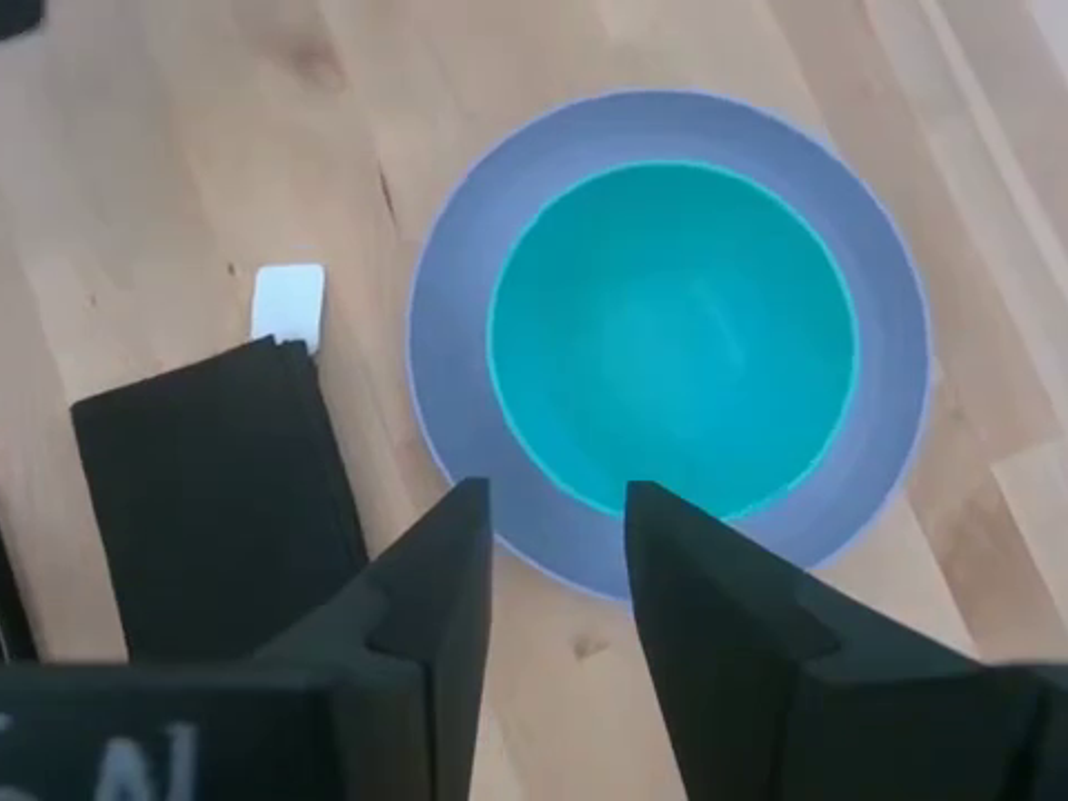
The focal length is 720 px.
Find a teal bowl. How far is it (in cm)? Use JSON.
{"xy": [673, 341], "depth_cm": 35.9}
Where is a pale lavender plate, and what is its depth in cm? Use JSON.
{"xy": [619, 130], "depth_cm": 37.6}
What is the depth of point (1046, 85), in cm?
40.7
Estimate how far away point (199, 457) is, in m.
0.342
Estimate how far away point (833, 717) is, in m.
0.055
